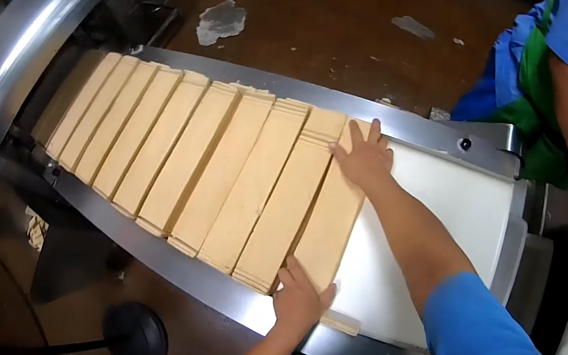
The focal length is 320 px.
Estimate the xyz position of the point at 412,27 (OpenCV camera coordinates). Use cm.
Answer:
(94.5, -107.9, 196.5)

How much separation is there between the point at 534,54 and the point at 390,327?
662 millimetres

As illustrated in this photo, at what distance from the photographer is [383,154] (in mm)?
550

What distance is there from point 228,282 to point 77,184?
19.49 inches

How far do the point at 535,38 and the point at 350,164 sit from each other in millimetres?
542

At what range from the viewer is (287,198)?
1.960ft

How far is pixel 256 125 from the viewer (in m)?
0.658

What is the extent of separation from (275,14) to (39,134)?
1.986 meters

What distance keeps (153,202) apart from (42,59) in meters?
0.545

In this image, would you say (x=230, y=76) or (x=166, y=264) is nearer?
(x=166, y=264)

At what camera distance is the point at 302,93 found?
713 millimetres

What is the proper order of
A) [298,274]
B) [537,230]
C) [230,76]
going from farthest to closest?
[537,230], [230,76], [298,274]

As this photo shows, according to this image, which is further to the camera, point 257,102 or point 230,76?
point 230,76

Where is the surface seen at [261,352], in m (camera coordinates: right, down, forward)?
(-0.035, 0.268, 0.425)

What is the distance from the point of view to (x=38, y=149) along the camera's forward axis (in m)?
0.806

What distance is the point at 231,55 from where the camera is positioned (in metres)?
1.929

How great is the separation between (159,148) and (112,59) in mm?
418

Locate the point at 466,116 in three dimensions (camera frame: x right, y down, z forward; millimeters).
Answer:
(534, -167, 793)

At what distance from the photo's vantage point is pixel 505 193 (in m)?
0.558

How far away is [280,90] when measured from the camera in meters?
0.728

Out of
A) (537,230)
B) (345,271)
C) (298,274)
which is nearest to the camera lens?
(298,274)

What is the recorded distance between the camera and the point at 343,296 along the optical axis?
561mm

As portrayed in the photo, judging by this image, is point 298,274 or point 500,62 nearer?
point 298,274
